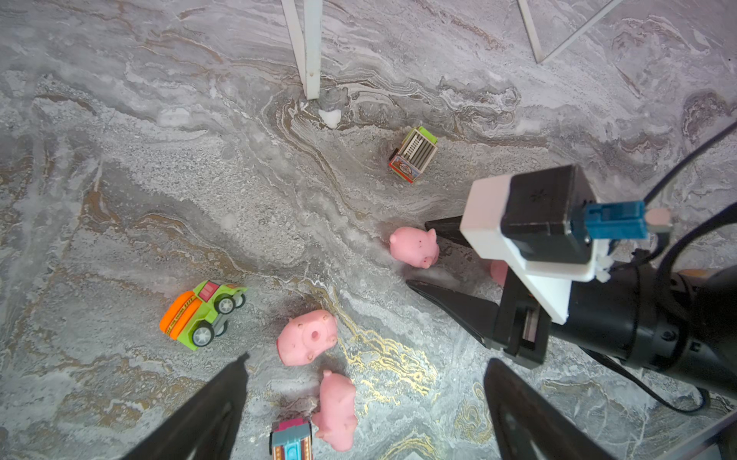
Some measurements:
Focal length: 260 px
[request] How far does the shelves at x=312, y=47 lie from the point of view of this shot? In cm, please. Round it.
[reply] Roughly 18 cm.
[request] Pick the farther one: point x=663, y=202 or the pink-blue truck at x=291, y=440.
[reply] Point x=663, y=202.
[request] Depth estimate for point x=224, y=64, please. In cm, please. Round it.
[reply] Roughly 23 cm.
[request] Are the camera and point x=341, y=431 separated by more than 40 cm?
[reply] No.
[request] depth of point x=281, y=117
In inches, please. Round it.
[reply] Roughly 9 in.
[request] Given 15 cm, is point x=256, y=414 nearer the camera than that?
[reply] No.
